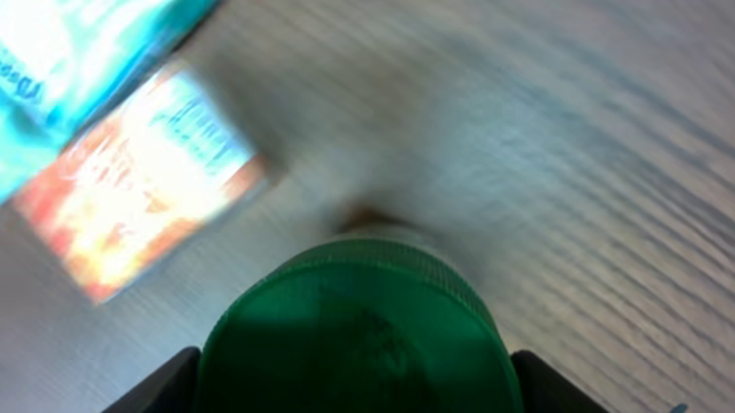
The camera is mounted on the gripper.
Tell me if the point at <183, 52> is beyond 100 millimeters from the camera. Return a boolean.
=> true
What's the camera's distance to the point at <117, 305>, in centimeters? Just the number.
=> 18.0
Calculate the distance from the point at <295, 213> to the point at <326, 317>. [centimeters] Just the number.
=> 9.7
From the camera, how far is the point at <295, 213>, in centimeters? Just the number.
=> 17.1
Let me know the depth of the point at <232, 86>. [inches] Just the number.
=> 6.5
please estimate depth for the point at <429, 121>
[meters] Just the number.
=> 0.163
